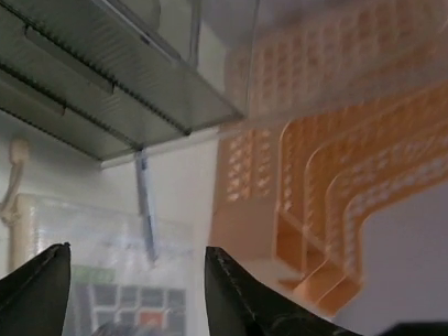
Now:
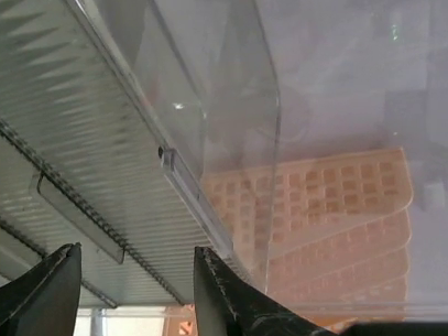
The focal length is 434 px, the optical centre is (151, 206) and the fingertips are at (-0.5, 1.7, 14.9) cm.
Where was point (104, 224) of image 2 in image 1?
[87, 60]
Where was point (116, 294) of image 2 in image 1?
[133, 134]
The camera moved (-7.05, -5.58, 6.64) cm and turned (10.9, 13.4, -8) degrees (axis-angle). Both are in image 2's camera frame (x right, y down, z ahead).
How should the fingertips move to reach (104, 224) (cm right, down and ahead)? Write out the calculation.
Match in image 1: (87, 60)
Lens distortion: small
Corrected for the turn = (87, 60) rotated by (-10.9, -13.4, 8) degrees = (-1, 127)
Parallax in x = -1 - 104 = -105 px
Pixels from centre = -1 - 151 = -152 px
Depth = (focal length * move right - pixels from centre * move ahead) / parallax = (434 * (-7.05) - (-152) * 6.64) / (-105) = (-3059.7 - (-1009.28)) / (-105) = -2050.42 / (-105) = 19.5 cm
Right of the camera = (x - centre x) * depth / focal length = (104 - 151) * 19.5 / 434 = -2.1 cm
Down from the camera = (y - centre y) * depth / focal length = (224 - 206) * 19.5 / 434 = 0.8 cm
From the fingertips = (right, down, depth) - fingertips = (-2.1, 0.8, 19.5) - (-0.5, 1.7, 14.9) = (-1.6, -0.9, 4.6) cm
Between the fingers? no
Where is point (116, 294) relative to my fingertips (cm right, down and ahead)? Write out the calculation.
Match in image 1: (133, 134)
Lens distortion: small
Corrected for the turn = (133, 134) rotated by (-10.9, -13.4, 8) degrees = (34, 207)
Parallax in y = 207 - 294 = -87 px
Pixels from centre = 207 - 206 = 1 px
Depth = (focal length * move down - pixels from centre * move ahead) / parallax = (434 * (-5.58) - 1 * 6.64) / (-87) = (-2421.72 - 6.64) / (-87) = -2428.36 / (-87) = 27.9 cm
Right of the camera = (x - centre x) * depth / focal length = (116 - 151) * 27.9 / 434 = -2.2 cm
Down from the camera = (y - centre y) * depth / focal length = (294 - 206) * 27.9 / 434 = 5.7 cm
From the fingertips = (right, down, depth) - fingertips = (-2.2, 5.7, 27.9) - (-0.5, 1.7, 14.9) = (-1.7, 4.0, 13.0) cm
Between the fingers? no
